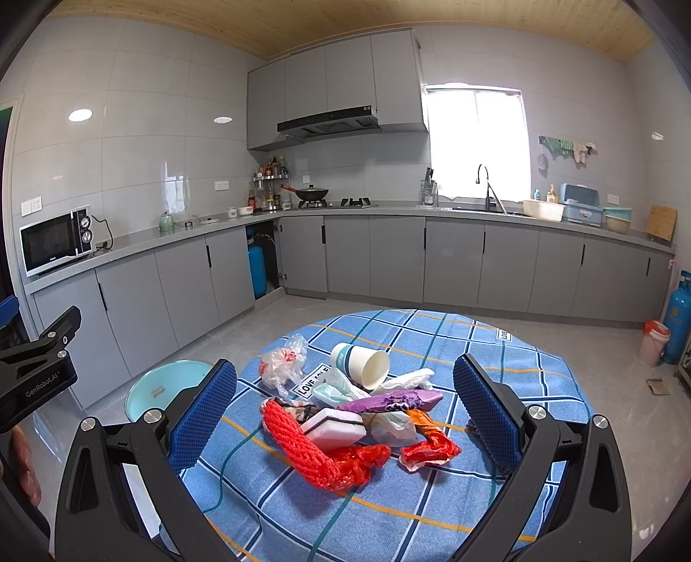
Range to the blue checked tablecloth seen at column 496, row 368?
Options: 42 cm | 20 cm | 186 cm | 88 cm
42 cm
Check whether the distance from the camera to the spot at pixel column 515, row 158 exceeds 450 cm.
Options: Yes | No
No
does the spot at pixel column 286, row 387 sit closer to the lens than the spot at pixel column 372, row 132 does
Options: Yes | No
Yes
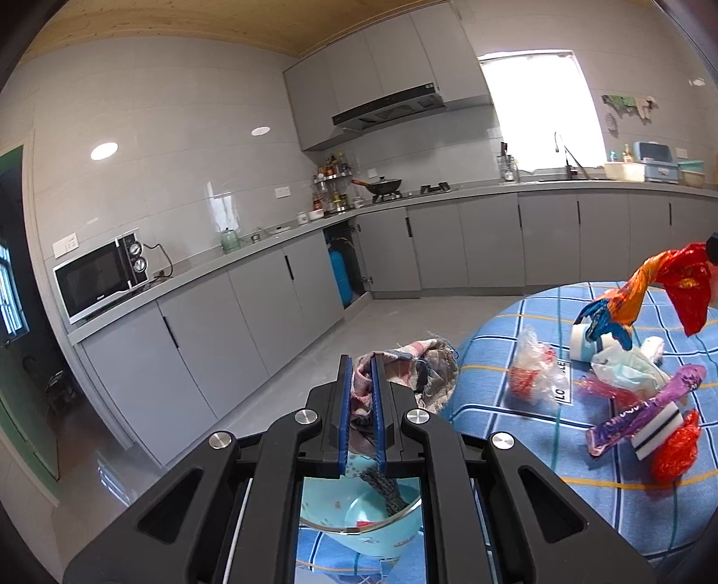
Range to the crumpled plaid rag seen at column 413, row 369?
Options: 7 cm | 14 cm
14 cm
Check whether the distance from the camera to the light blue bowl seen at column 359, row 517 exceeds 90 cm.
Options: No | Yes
No
